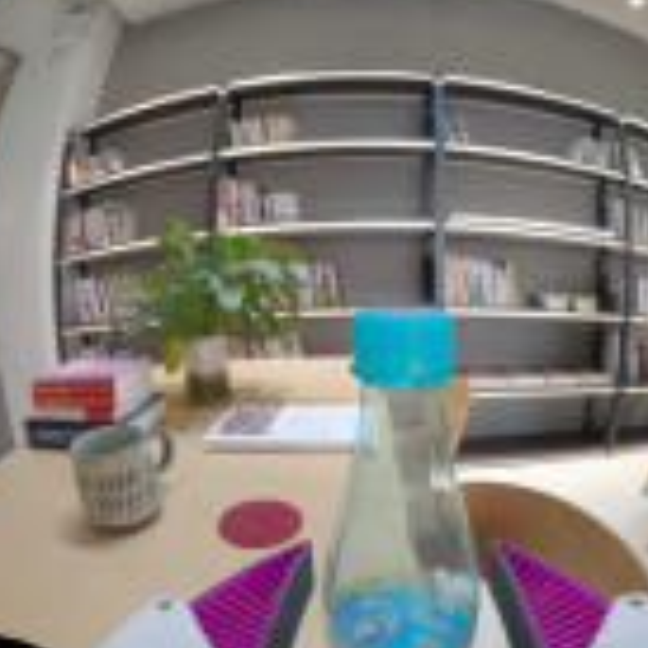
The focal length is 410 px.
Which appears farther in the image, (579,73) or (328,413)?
(579,73)

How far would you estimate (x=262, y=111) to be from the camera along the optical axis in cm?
214.8

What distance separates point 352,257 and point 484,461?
51.63 inches

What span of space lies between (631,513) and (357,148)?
215.2cm

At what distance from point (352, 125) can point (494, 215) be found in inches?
36.53

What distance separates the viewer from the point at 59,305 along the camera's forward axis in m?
2.10

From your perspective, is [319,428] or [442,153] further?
[442,153]

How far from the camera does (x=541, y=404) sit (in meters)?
2.20

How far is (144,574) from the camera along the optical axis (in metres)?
0.29

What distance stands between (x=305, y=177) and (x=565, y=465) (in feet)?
6.96

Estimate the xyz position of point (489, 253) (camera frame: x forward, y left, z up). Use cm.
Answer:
(212.4, -88.7, 41.3)

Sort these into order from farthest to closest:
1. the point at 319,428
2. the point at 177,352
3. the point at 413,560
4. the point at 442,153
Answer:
the point at 442,153, the point at 177,352, the point at 319,428, the point at 413,560

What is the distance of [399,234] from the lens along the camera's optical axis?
2.16 meters

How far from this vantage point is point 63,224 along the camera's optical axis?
2077 millimetres

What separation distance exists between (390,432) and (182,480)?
44.8 centimetres

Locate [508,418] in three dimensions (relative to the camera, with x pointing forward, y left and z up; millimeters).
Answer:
(2224, -1082, -543)

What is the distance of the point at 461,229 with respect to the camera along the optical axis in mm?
1867

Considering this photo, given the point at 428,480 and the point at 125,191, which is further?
the point at 125,191

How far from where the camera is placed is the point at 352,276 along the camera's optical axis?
2197 millimetres

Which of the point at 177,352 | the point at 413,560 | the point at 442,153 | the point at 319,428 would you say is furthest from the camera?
the point at 442,153

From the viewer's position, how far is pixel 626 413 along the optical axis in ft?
7.14

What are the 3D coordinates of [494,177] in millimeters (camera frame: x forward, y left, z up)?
(2059, -898, 846)

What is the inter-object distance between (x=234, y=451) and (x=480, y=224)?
66.33 inches
